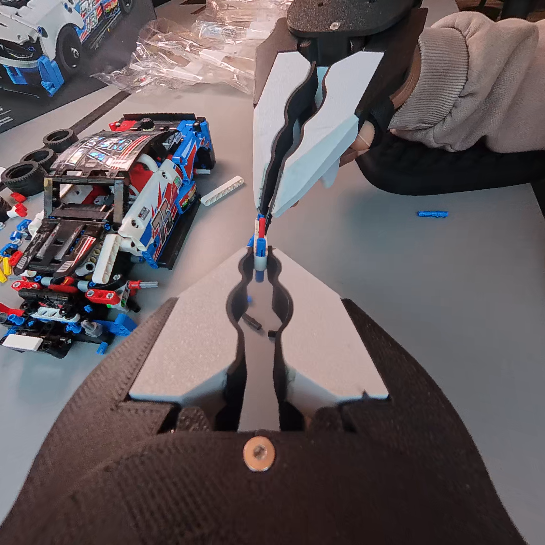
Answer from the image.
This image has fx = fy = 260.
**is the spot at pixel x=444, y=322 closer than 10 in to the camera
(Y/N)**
Y

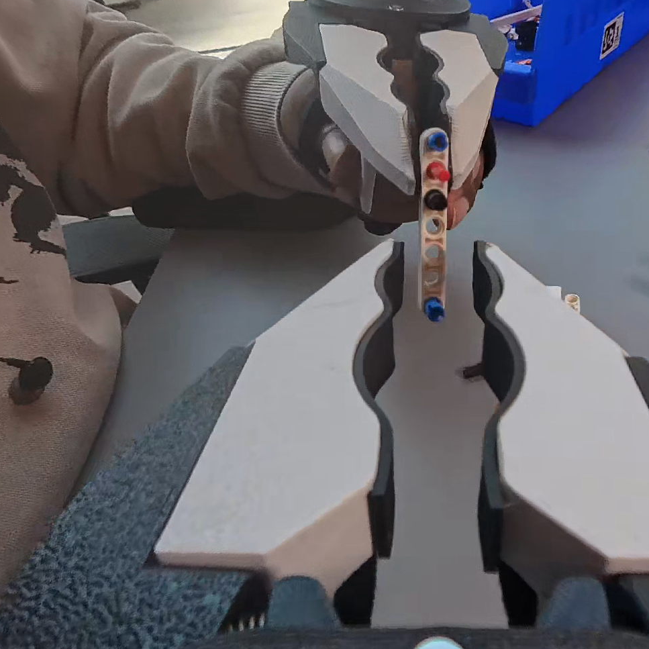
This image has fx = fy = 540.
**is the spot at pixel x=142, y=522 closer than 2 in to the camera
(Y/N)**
N

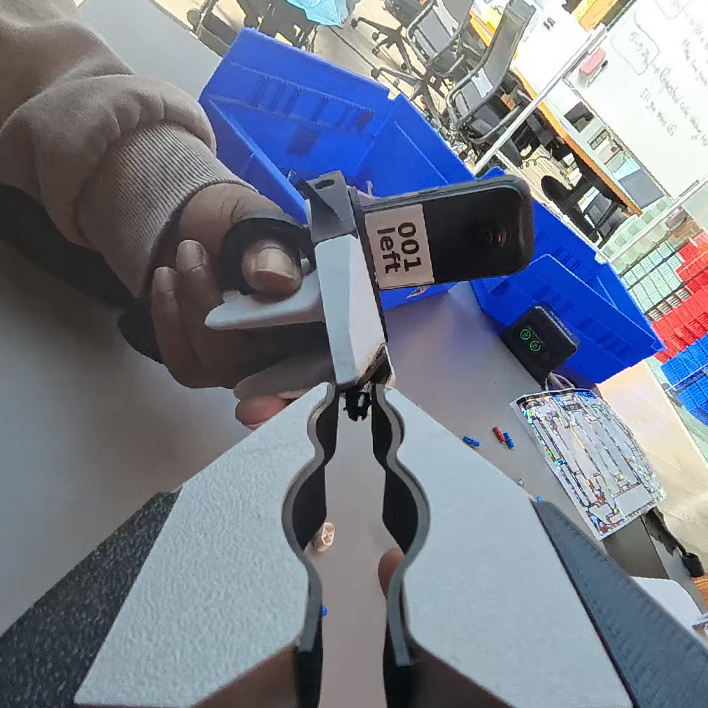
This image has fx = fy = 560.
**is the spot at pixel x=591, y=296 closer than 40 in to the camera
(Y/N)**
Y

